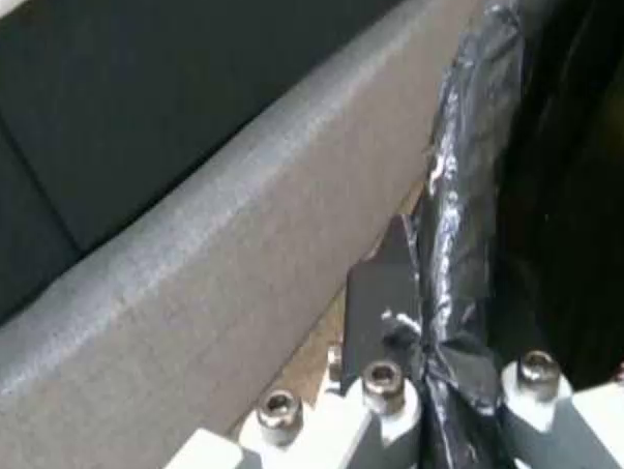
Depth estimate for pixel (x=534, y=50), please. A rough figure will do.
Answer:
approx. 0.12 metres
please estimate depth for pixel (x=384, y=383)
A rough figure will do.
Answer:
approx. 0.10 metres
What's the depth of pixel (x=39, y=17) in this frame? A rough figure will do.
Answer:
approx. 0.26 metres
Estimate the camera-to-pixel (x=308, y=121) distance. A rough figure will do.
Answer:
approx. 0.39 metres
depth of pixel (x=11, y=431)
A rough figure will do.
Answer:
approx. 0.33 metres
